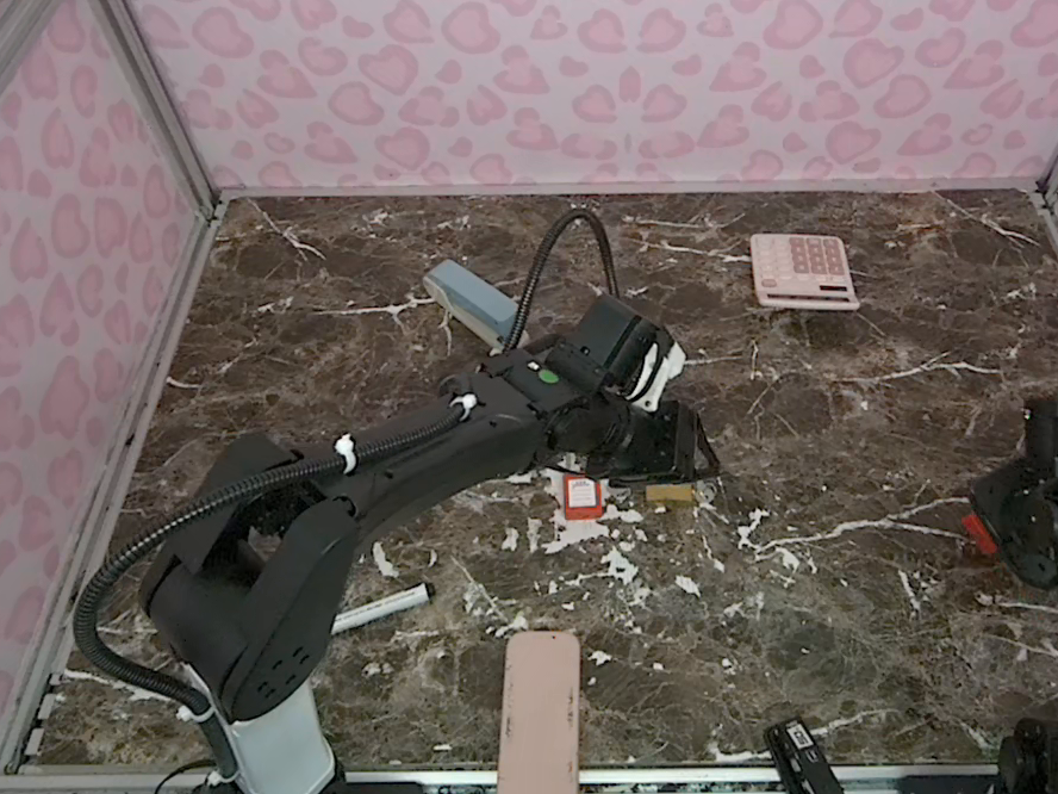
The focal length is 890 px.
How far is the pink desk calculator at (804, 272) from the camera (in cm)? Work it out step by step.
Actual size ≈ 12.6 cm
Endpoints: (754, 267), (854, 276)
Size in pixels = sqrt((854 - 754)^2 + (276 - 267)^2) = 100 px
Distance from the camera = focal length * actual size / size in pixels = 890 * 12.6 / 100 = 112.1 cm
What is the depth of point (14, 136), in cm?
88.8
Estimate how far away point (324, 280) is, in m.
1.14
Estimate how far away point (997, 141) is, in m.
1.22
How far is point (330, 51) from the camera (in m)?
1.10
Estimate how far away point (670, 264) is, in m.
1.15
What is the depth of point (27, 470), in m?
0.90
